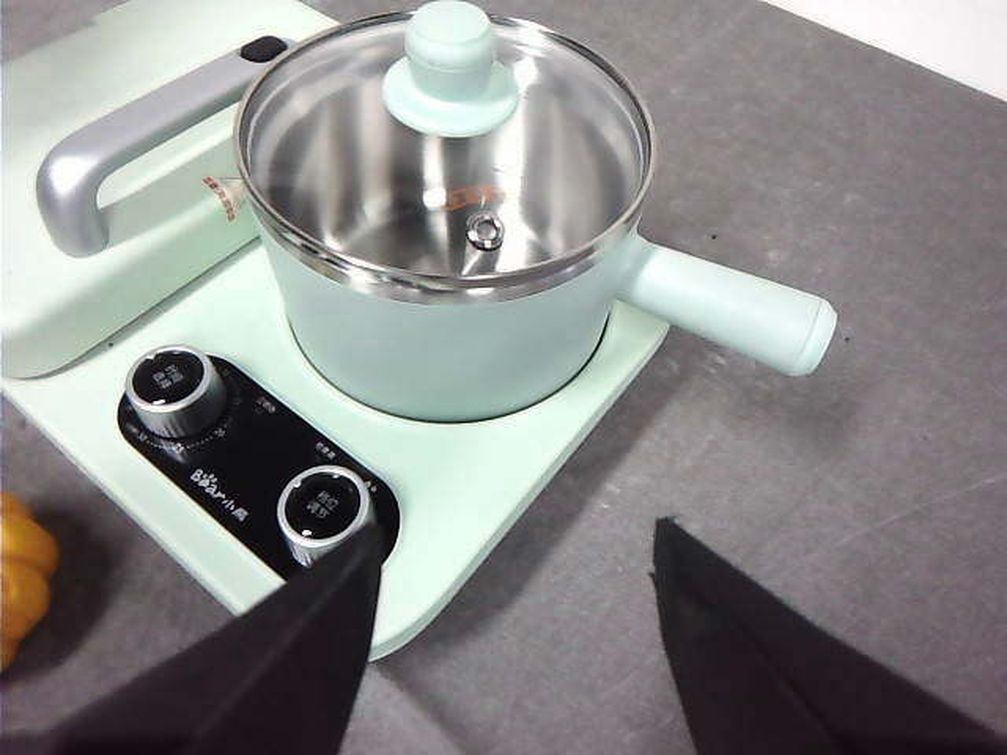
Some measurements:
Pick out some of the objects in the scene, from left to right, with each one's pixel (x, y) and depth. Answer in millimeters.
- yellow pumpkin: [29, 554]; 280 mm
- mint green cooking pot: [491, 27]; 239 mm

